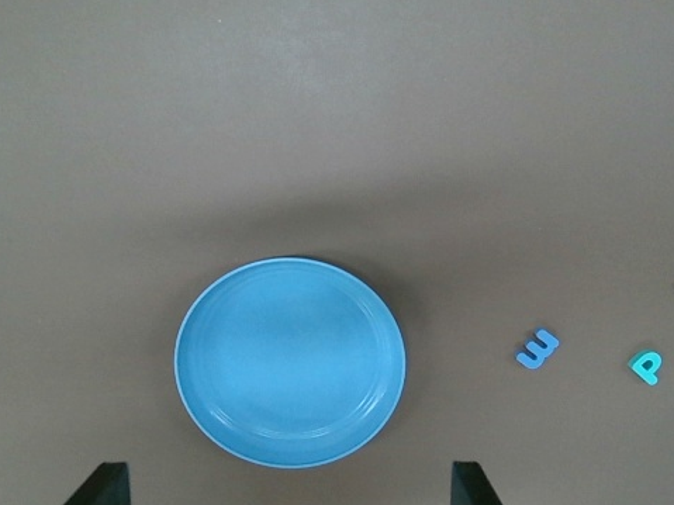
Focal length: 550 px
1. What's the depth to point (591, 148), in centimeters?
45.5 cm
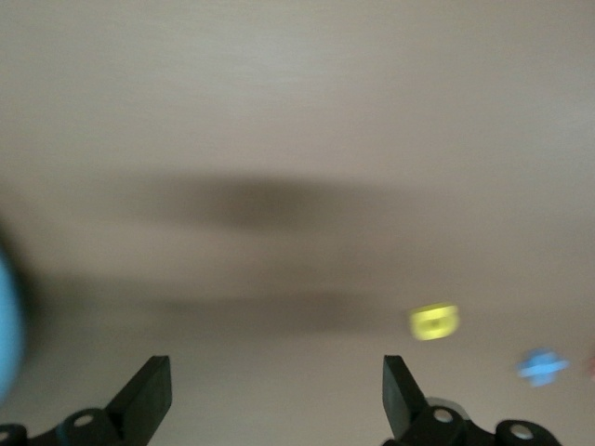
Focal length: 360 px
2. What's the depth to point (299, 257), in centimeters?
24.2 cm
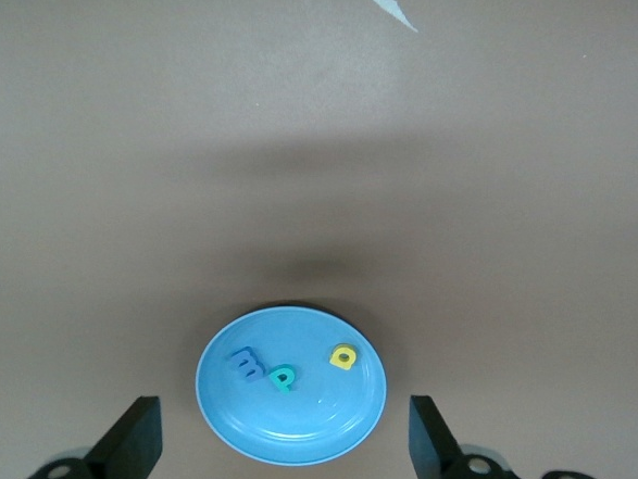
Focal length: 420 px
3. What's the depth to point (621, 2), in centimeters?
34.9 cm
